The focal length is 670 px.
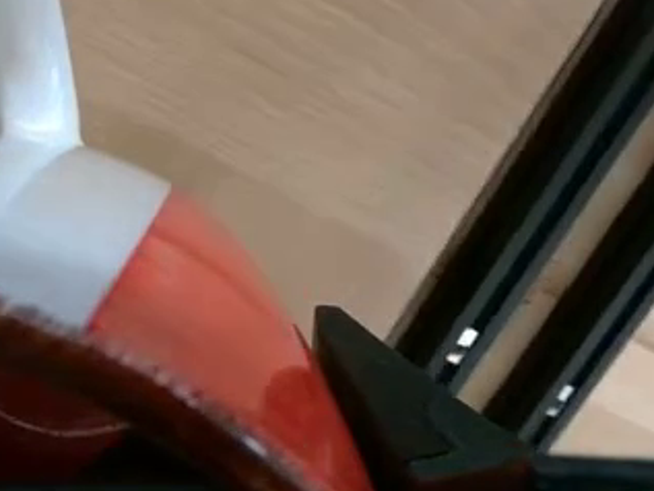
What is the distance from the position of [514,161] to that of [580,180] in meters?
0.02

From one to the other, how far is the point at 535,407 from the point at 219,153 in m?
0.17

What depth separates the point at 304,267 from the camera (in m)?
0.18

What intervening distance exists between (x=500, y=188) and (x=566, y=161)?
0.02 metres

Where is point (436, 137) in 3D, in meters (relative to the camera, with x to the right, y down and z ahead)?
(0.028, -0.029, 0.184)

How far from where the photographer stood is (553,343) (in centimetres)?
27.7

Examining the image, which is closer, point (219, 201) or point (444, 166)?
point (219, 201)

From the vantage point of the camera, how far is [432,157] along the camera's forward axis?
18.6 cm

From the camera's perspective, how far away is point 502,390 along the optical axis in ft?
0.93

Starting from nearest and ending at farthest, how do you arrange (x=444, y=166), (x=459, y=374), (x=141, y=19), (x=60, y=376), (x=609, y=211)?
1. (x=60, y=376)
2. (x=141, y=19)
3. (x=444, y=166)
4. (x=459, y=374)
5. (x=609, y=211)

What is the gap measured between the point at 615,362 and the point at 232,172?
0.684 ft

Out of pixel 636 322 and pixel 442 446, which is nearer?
pixel 442 446

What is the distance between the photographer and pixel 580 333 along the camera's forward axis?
0.27 metres

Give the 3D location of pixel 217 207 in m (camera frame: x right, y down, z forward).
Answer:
(-0.028, -0.010, 0.169)

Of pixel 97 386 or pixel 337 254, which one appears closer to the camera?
pixel 97 386

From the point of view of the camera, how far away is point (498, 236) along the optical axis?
0.24 m

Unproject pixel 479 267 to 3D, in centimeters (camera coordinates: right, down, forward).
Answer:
(5.2, 0.7, 24.5)

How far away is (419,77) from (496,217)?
0.08m

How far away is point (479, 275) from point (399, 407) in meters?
0.17

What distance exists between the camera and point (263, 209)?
17.3 centimetres

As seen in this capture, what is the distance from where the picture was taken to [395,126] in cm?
17.9

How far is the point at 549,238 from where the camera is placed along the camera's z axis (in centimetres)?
24.5

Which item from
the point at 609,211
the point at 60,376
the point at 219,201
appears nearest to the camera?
the point at 60,376
